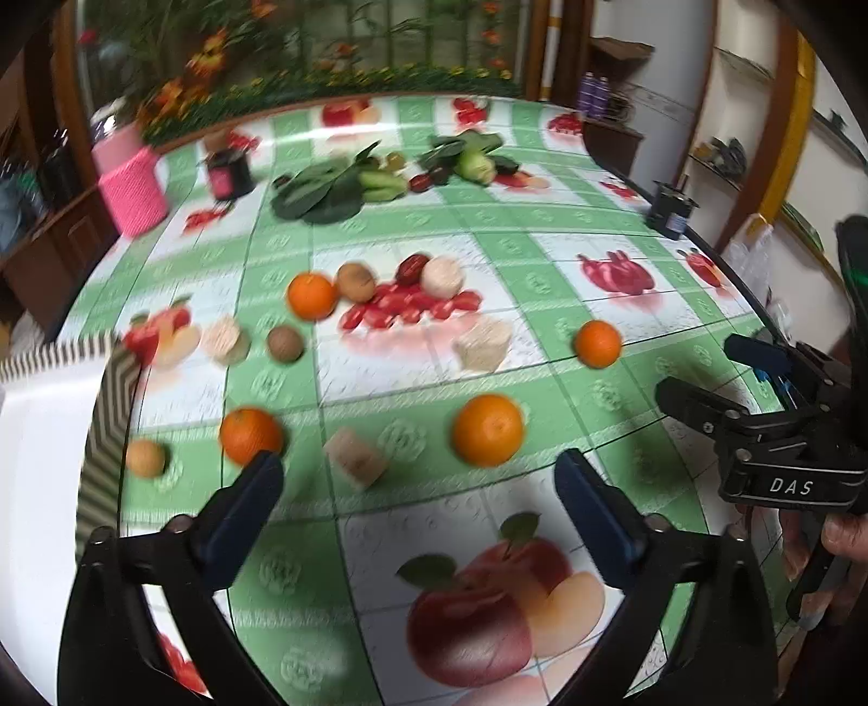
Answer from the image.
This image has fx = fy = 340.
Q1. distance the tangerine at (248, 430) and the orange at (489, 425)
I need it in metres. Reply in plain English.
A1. The 3D distance between the tangerine at (248, 430) and the orange at (489, 425) comes to 0.104 metres.

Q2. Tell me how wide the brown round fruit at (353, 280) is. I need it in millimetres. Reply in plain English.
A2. From the image, the width of the brown round fruit at (353, 280) is estimated at 25 millimetres.

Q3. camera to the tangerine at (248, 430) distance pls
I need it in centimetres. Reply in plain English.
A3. The estimated depth of the tangerine at (248, 430) from the camera is 13.1 centimetres.

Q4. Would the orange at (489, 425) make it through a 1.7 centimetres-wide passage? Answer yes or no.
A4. no

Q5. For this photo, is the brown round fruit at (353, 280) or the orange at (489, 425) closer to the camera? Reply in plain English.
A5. Between the orange at (489, 425) and the brown round fruit at (353, 280), the nearer to the camera turns out to be the orange.

